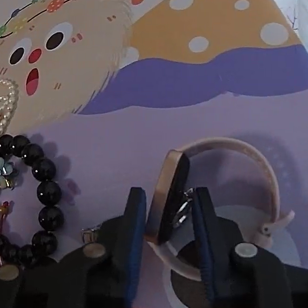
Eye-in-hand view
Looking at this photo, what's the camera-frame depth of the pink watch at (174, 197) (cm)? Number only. 12.9
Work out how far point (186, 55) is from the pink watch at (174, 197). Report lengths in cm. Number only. 8.9
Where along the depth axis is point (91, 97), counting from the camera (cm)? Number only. 18.2
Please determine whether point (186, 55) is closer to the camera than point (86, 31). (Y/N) Y
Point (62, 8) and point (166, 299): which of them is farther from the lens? point (62, 8)
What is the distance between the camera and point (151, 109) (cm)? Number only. 16.5
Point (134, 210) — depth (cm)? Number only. 10.1
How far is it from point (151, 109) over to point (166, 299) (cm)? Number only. 10.6
